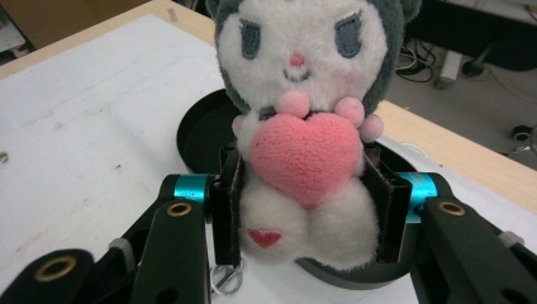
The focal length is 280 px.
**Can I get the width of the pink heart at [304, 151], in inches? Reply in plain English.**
The pink heart at [304, 151] has a width of 1.1 in.

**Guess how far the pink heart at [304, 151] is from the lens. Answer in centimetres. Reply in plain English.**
The camera is separated from the pink heart at [304, 151] by 7.2 cm.

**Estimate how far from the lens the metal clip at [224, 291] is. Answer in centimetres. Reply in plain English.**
The z-distance from the camera to the metal clip at [224, 291] is 24.4 cm.

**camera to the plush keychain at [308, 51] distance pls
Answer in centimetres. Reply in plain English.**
Relative to the camera, the plush keychain at [308, 51] sits at a depth of 7.7 cm.

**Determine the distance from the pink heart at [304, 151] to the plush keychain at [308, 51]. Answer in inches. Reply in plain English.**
Measured in 3D, the distance from the pink heart at [304, 151] to the plush keychain at [308, 51] is 1.1 in.

